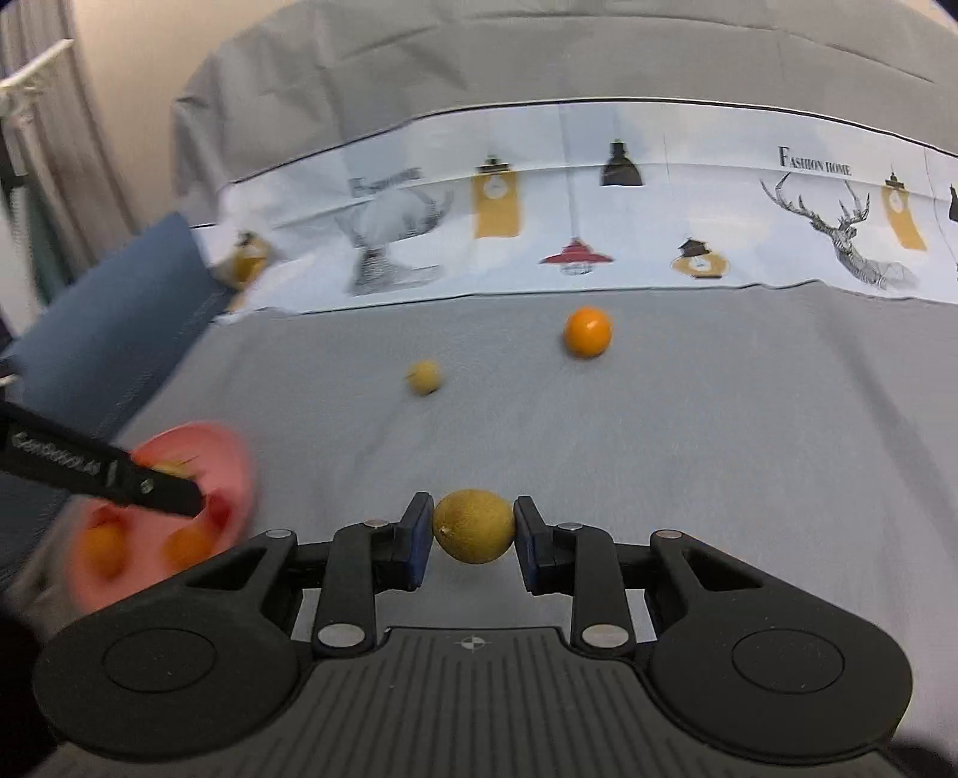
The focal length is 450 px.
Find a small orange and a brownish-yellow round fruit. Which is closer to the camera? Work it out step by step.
Small orange: pixel (590, 325), depth ≈ 33.9 cm
Brownish-yellow round fruit: pixel (473, 525), depth ≈ 12.6 cm
Comparison: 12.6 < 33.9
Closer: brownish-yellow round fruit
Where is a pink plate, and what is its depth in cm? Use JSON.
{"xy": [221, 463], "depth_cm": 31.9}
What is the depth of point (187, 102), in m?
0.482
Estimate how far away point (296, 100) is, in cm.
49.0
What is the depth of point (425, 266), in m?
0.523
